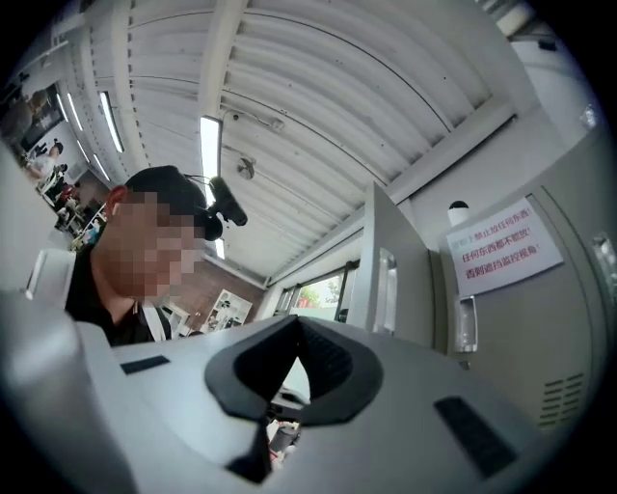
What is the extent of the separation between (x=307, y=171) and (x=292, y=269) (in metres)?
2.035

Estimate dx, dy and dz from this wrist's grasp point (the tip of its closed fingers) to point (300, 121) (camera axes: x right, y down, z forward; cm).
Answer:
(-1.9, -109.6, 90.0)

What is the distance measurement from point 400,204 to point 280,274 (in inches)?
125.06

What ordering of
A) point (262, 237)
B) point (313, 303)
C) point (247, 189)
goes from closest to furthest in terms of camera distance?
point (247, 189)
point (313, 303)
point (262, 237)

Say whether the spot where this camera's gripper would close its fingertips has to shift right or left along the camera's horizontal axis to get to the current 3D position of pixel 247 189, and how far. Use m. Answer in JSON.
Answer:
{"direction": "left", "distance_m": 0.755}

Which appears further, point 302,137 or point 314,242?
point 314,242

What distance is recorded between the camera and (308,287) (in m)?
2.860

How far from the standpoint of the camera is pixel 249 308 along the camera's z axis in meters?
4.111

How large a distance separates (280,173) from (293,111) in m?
0.652

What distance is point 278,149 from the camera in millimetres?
1272

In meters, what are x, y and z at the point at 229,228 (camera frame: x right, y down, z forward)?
(-1.535, -0.360, 2.854)

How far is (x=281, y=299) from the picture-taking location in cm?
381.4

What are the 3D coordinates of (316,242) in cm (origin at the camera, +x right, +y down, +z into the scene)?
(20.8, -4.3, 227.8)

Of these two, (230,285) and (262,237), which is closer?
(262,237)

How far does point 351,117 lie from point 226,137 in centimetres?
128.9

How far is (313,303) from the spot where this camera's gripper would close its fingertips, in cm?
240.5

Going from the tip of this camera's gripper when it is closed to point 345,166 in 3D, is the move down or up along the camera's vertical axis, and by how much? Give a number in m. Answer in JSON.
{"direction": "up", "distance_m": 0.785}

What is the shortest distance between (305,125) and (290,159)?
36.8cm

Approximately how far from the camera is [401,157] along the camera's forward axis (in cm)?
98.1

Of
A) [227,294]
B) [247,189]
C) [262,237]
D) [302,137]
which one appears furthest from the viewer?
[227,294]

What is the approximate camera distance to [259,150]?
133.1 cm

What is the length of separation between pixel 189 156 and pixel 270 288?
3876mm

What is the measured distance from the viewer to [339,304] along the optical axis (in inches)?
61.62

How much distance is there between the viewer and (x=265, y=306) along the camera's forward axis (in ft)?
12.290

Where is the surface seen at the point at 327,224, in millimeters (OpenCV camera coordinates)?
(318, -282, 1919)

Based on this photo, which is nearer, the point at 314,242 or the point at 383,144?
the point at 383,144

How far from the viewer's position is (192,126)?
47.36 inches
